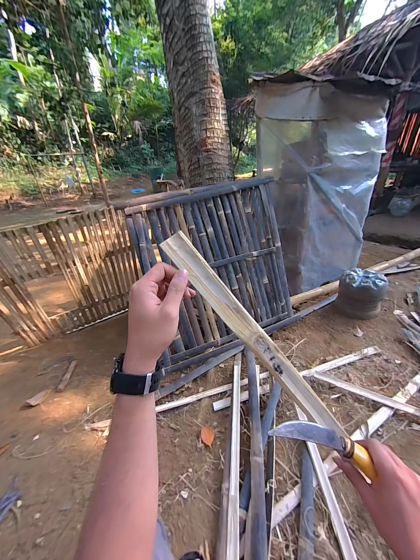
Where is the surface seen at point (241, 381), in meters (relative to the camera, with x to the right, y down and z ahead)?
(0.156, 0.500, 1.070)

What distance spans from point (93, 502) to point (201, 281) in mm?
273

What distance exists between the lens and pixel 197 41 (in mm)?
1134

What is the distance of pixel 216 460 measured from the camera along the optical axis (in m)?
0.790

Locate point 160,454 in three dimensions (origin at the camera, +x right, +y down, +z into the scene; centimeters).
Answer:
(-20.1, 70.6, 88.1)

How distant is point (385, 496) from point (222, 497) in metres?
0.583

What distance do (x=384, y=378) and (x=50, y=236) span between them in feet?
5.903

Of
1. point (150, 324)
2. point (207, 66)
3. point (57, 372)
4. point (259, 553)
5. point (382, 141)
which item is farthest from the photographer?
point (382, 141)

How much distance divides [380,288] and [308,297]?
42.6 cm

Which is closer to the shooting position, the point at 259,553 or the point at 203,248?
the point at 259,553

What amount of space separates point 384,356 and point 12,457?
5.558 feet

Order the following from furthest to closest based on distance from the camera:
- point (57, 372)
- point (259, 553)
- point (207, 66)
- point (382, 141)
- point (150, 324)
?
point (382, 141)
point (57, 372)
point (207, 66)
point (259, 553)
point (150, 324)

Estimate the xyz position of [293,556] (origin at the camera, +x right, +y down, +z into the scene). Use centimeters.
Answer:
(21.1, 70.2, 55.4)

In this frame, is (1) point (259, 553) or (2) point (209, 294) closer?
(2) point (209, 294)

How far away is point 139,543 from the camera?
0.237 metres

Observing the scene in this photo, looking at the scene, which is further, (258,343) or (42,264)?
(42,264)

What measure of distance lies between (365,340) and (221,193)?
1.145 meters

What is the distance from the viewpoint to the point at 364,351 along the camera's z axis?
1.116 metres

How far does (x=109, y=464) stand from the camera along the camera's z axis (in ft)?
0.794

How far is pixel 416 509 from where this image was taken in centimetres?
26.0

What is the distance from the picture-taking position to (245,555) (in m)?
0.560

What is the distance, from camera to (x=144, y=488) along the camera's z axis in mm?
249

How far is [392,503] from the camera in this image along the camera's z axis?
0.269m
